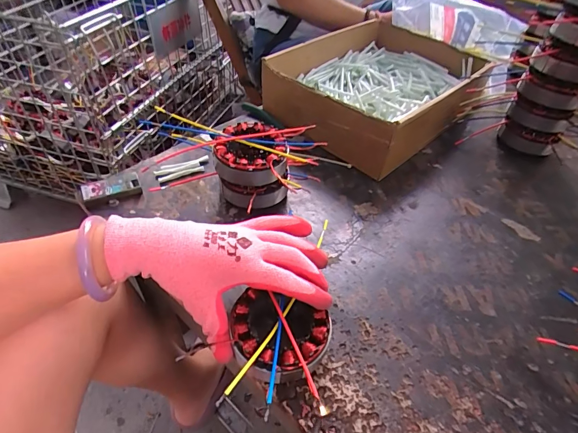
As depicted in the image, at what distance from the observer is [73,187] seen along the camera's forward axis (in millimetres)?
1076

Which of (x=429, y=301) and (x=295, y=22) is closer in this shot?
(x=429, y=301)

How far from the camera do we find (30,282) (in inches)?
10.57

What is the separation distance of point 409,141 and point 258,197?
0.760 ft

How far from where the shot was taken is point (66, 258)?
27.9 centimetres

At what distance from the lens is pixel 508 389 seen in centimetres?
32.5

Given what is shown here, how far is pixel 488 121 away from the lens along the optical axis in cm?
63.5

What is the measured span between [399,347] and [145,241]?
0.247 metres

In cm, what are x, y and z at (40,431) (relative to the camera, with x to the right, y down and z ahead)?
(-20.9, 18.1, 31.0)

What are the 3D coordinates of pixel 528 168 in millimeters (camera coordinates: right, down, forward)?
(368, -74, 568)

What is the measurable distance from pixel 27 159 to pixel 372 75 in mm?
983

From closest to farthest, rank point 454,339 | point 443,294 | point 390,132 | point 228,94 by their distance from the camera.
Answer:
point 454,339 → point 443,294 → point 390,132 → point 228,94

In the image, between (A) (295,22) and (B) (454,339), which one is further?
(A) (295,22)

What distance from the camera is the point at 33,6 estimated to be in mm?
1272

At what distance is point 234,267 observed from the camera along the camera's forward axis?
0.294 meters

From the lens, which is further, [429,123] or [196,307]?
[429,123]

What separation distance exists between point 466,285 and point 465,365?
9.4 centimetres

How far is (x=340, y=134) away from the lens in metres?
0.516

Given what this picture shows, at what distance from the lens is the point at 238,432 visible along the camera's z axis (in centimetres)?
65.1

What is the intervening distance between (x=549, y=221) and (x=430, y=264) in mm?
199

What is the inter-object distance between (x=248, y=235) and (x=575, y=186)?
503mm

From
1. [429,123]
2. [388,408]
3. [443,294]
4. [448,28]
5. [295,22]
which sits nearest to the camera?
[388,408]

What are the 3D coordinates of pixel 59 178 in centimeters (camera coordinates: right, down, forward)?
(-65.7, -11.0, 106.0)
